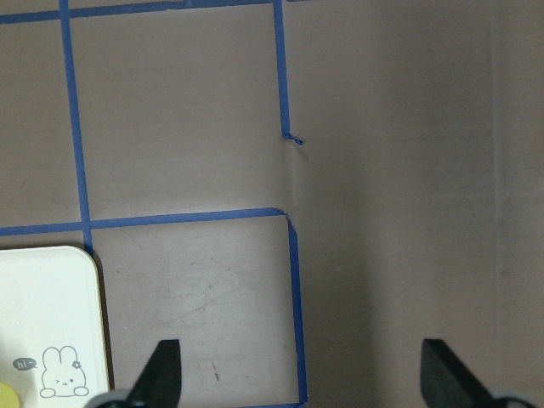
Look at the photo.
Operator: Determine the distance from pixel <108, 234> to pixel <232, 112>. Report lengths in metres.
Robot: approximately 0.202 metres
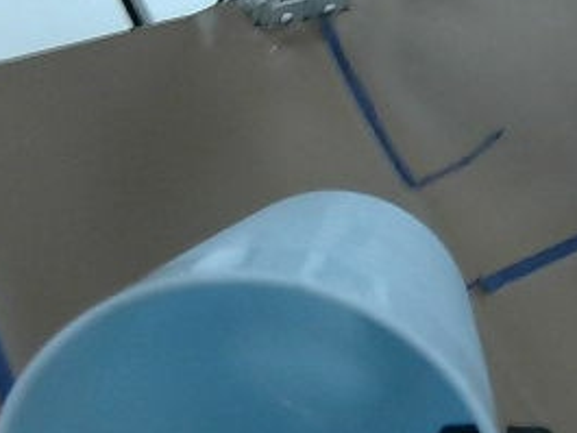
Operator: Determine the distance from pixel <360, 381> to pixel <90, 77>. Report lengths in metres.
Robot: approximately 0.425 metres
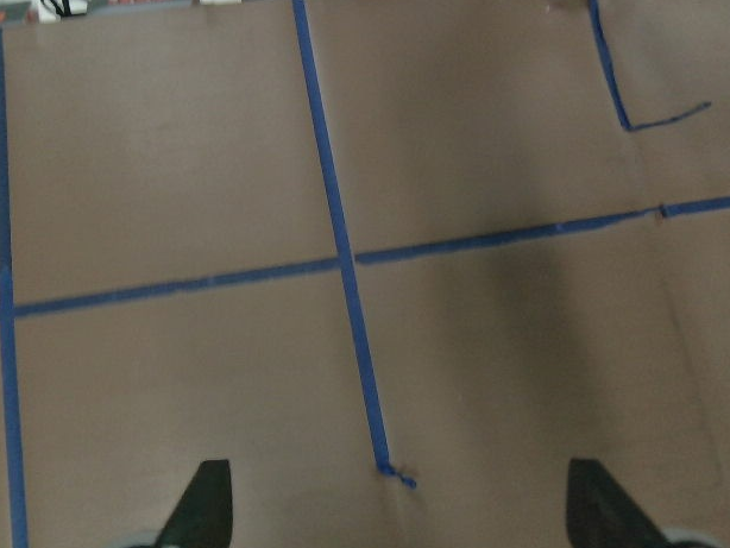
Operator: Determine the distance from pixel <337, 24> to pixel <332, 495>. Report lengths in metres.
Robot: approximately 0.362 metres
